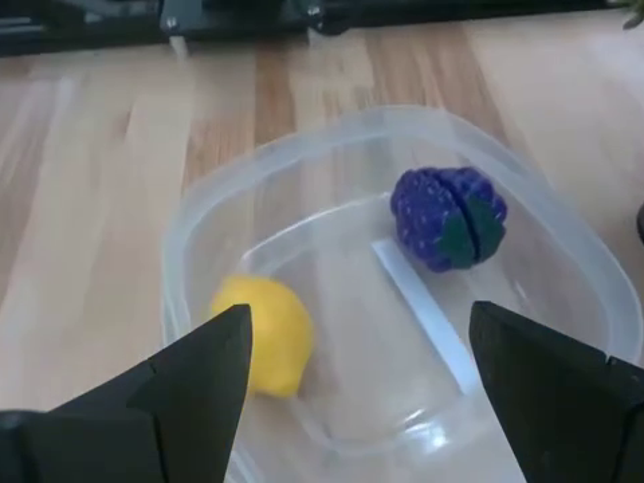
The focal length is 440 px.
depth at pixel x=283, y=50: 34.1 centimetres
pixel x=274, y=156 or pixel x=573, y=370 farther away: pixel x=274, y=156
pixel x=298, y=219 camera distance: 24.1 centimetres
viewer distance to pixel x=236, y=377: 9.1 centimetres
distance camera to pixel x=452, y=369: 19.5 centimetres
